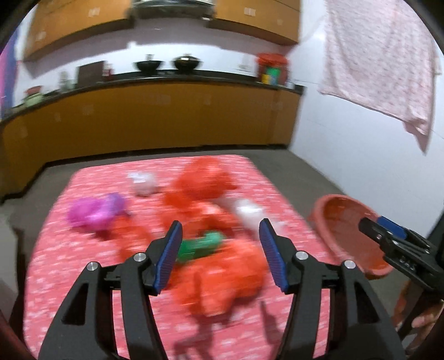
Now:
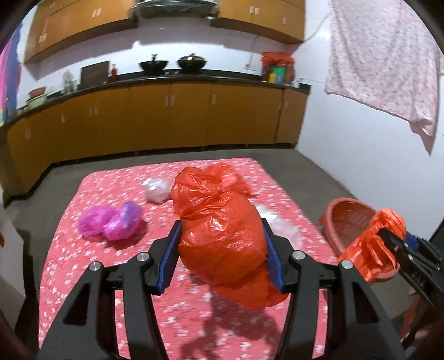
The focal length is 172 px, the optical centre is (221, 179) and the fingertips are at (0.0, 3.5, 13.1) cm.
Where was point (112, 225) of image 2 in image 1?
[98, 216]
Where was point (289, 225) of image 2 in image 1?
[276, 219]
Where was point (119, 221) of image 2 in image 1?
[105, 212]
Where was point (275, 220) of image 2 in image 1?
[262, 213]
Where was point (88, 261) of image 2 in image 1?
[74, 251]
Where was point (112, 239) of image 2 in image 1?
[99, 230]
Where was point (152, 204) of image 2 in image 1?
[139, 197]
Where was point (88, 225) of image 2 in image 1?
[76, 216]
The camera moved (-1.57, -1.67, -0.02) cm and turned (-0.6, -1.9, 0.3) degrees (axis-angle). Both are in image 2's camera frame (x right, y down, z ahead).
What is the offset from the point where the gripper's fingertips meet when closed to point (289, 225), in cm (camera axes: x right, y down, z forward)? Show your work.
Same point in image 1: (276, 219)
Lens distortion: too large to triangulate
Estimated depth ≈ 24.9 cm
Right of the camera ≈ 10.7 cm
Down from the camera ≈ 7.2 cm
Offset = (right, down, depth) - fingertips = (10.7, 7.2, 24.9) - (0.0, 3.5, 13.1) = (10.7, 3.7, 11.8) cm
Between the fingers? no
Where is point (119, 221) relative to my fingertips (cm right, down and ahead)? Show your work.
Same point in image 1: (105, 212)
Lens distortion: too large to triangulate
Estimated depth ≈ 22.9 cm
Right of the camera ≈ -16.2 cm
Down from the camera ≈ 6.6 cm
Offset = (right, down, depth) - fingertips = (-16.2, 6.6, 22.9) - (0.0, 3.5, 13.1) = (-16.2, 3.1, 9.8) cm
Between the fingers? no
